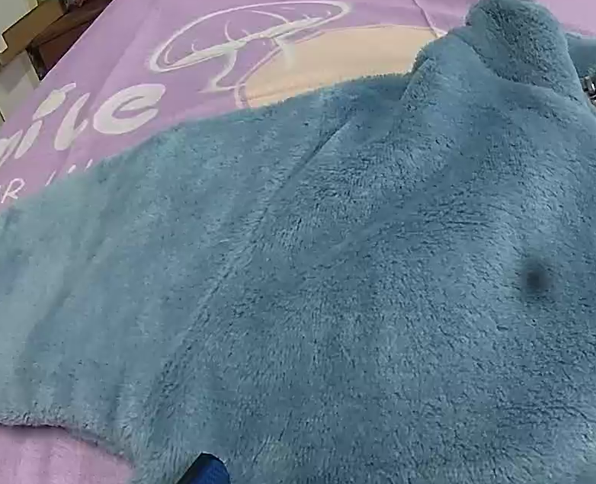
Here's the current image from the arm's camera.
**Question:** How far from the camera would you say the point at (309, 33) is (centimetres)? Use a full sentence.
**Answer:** In camera coordinates, the point at (309, 33) has a depth of 31 centimetres.

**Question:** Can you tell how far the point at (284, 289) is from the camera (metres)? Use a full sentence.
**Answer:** The distance from the camera to the point at (284, 289) is 0.13 metres.

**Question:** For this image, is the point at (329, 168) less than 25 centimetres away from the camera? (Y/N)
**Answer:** Y

